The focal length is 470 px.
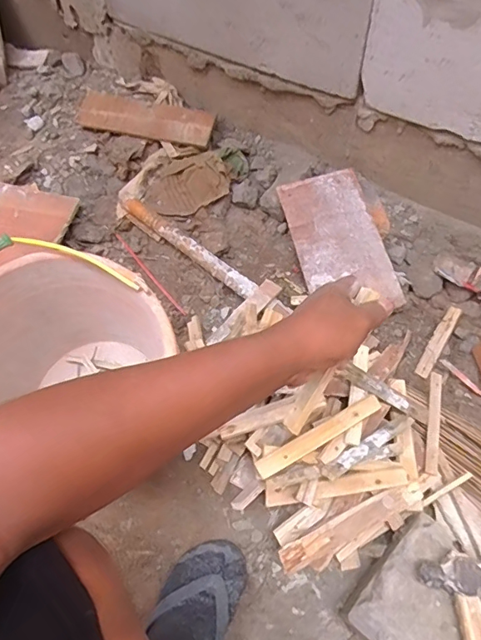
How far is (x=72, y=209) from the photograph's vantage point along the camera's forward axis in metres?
0.979

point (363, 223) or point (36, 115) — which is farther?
point (36, 115)

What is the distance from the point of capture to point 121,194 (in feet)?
3.417

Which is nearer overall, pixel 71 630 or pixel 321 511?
pixel 71 630

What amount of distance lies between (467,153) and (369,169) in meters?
0.198

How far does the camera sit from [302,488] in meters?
0.657

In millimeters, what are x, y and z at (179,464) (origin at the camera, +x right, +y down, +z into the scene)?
(-97, 228, 749)

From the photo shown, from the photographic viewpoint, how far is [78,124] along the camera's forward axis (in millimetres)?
1138

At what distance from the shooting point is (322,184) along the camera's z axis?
970mm

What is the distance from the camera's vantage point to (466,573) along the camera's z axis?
0.565 meters

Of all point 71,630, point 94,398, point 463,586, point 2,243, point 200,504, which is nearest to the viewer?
point 94,398

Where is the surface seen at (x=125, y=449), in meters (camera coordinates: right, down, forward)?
(-0.072, 0.081, 0.297)

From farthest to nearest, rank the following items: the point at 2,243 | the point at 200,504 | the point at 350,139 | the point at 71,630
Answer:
the point at 350,139 → the point at 200,504 → the point at 2,243 → the point at 71,630

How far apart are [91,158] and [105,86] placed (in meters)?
0.222

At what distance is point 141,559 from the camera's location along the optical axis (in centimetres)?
71.5

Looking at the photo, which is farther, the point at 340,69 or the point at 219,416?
the point at 340,69

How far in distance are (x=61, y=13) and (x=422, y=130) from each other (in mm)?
891

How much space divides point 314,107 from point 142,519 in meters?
0.841

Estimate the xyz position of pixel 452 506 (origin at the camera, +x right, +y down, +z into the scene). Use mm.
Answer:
(315, 278, 705)

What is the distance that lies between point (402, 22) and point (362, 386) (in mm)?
573

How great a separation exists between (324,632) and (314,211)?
72.1 cm

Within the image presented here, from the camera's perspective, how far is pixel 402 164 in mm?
959

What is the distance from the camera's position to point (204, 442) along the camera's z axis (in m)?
0.750
